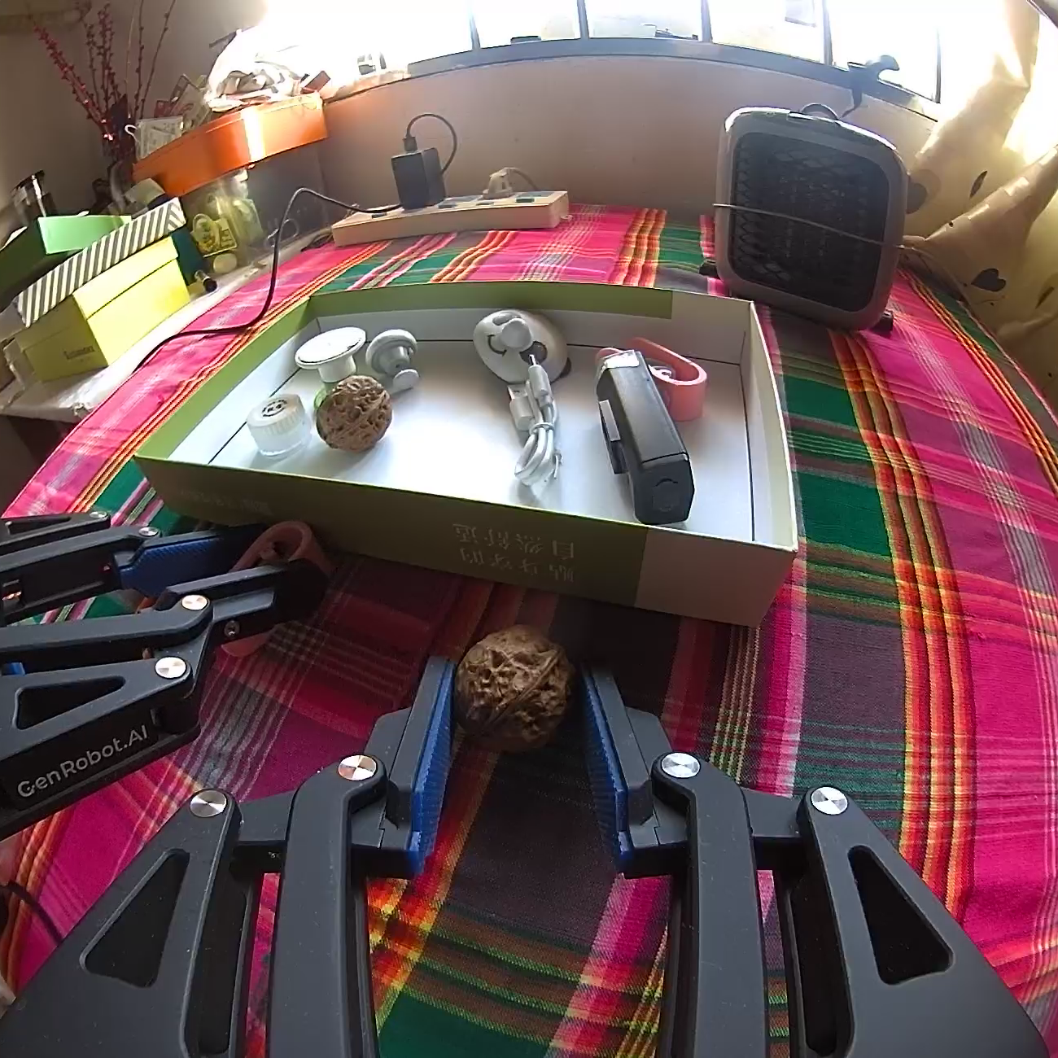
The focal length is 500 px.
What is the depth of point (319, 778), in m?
0.074
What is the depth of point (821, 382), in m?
0.206
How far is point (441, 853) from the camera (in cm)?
10.3
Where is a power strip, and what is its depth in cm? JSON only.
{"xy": [531, 207], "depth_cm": 38.9}
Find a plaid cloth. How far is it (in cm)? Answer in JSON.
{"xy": [906, 633], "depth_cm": 12.1}
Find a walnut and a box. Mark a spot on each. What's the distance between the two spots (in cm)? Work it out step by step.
Walnut: pixel (513, 681), depth: about 10.9 cm
Box: pixel (449, 472), depth: about 18.4 cm
Gap across the image: about 6.2 cm
Depth gap = 18.4 - 10.9 = 7.5 cm
Straight-line distance = sqrt(gap across the image^2 + depth gap^2) = sqrt(6.2^2 + 7.5^2) = 9.7 cm
